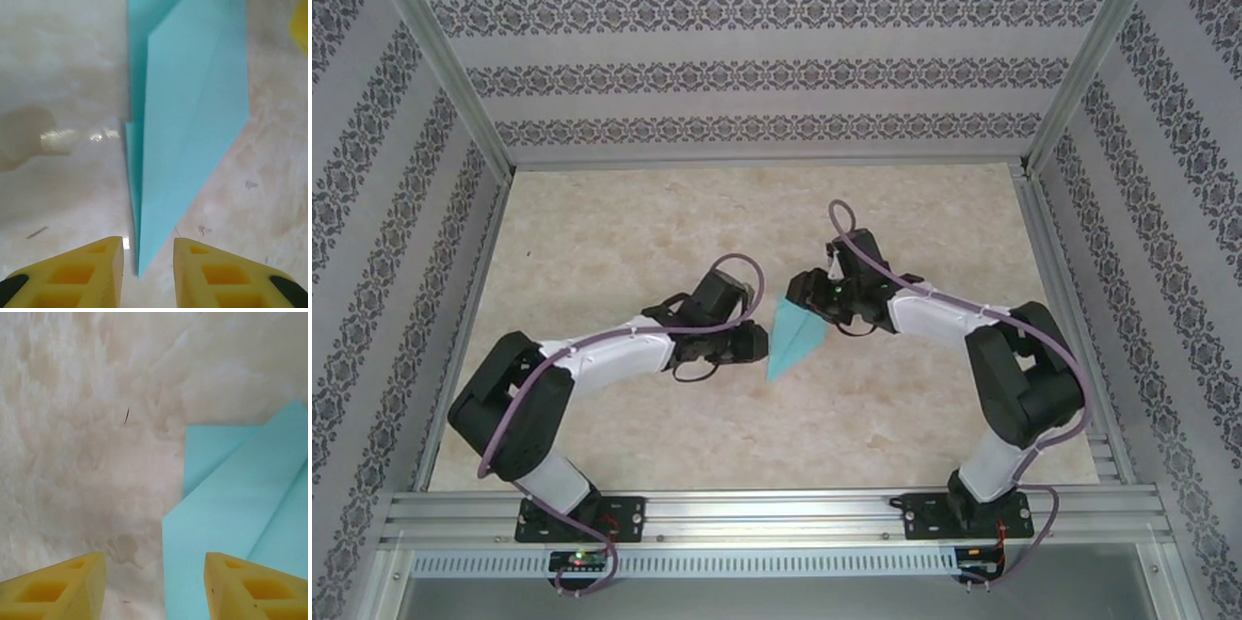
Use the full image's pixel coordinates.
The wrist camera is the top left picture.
Operator: Compute the displacement from the fingertips to the paper plane near (193,123) in the end-effector frame. A rough figure will do.
Robot: Right: 3 centimeters, up: 2 centimeters and forward: 9 centimeters.
